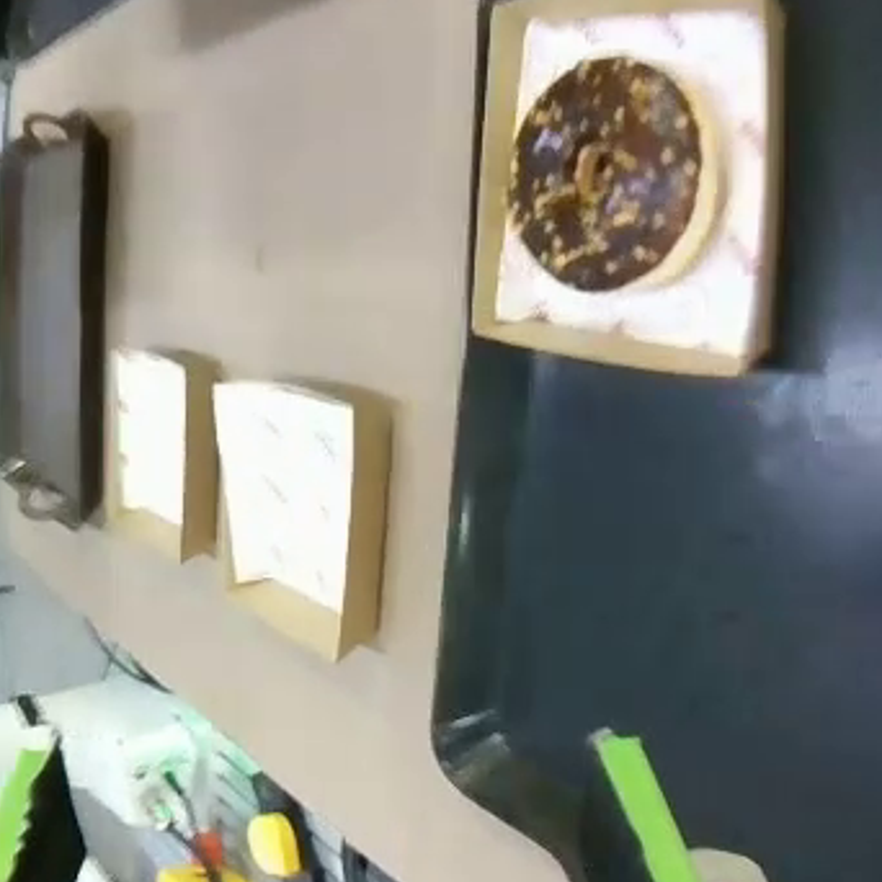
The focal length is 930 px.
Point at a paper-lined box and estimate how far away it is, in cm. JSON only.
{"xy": [300, 444], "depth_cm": 54.4}
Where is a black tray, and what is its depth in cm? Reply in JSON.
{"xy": [829, 573], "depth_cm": 29.4}
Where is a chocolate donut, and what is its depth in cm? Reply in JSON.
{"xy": [609, 166], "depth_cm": 31.4}
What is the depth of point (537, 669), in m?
0.417
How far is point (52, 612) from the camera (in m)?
3.675
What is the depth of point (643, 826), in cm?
10.4
